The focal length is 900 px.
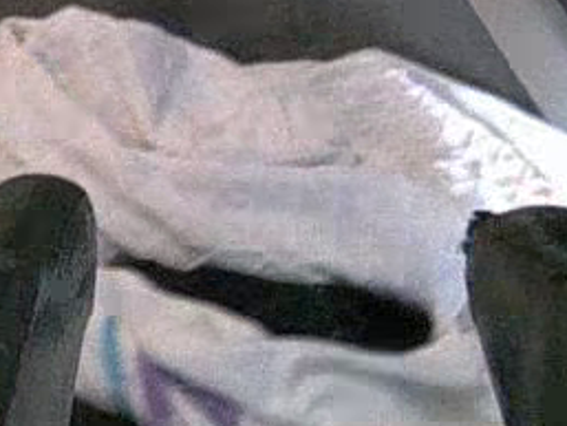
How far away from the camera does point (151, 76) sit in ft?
1.242

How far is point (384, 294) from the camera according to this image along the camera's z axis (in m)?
0.366

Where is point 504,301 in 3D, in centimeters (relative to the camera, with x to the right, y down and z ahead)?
(2.3, 0.9, 9.9)

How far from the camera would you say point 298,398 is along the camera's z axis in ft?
1.010

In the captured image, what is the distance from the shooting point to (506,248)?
9.9 cm

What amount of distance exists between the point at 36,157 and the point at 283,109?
0.378 ft

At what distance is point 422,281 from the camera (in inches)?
14.34

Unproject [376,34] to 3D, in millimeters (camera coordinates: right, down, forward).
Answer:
(62, -121, 605)

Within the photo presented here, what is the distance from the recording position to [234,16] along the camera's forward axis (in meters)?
0.552

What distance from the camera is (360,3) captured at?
1.999ft

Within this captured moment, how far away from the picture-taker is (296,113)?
1.340 ft

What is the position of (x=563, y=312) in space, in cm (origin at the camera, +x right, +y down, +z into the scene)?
(2.5, 0.9, 8.4)

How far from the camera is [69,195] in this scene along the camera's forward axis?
0.103 meters

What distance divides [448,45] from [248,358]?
400 mm

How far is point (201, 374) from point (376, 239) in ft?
0.310

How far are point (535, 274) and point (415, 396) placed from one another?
0.252 meters
